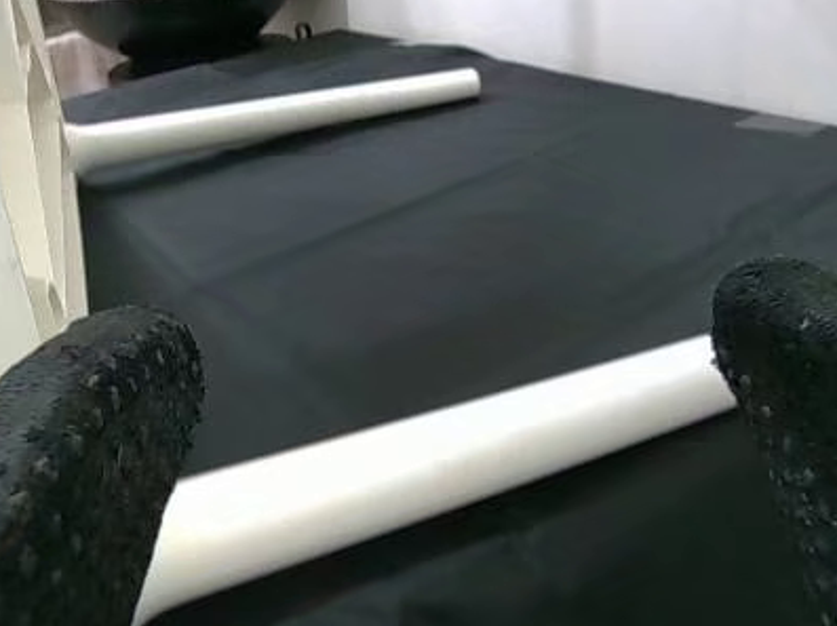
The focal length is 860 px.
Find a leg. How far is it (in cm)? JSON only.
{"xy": [460, 450], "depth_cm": 27.8}
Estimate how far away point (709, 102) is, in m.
0.726
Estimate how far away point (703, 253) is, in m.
0.451
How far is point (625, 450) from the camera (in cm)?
31.0
